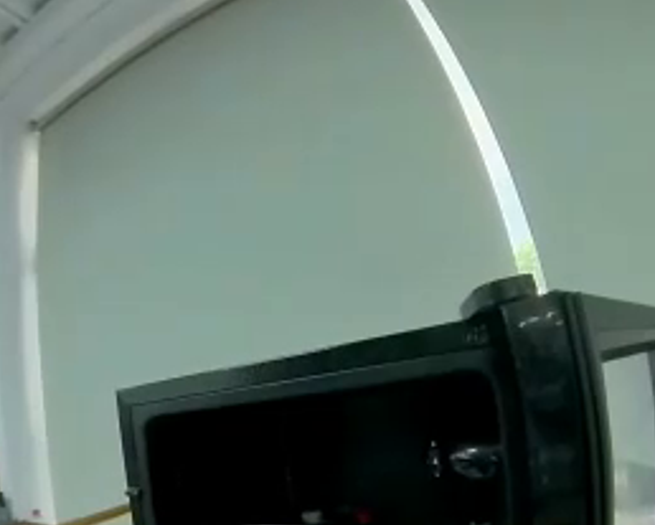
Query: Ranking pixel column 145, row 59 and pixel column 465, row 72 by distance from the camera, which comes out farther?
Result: Pixel column 145, row 59.
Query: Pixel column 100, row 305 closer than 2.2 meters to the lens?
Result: Yes.
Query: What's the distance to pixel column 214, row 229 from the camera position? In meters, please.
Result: About 1.23 meters.
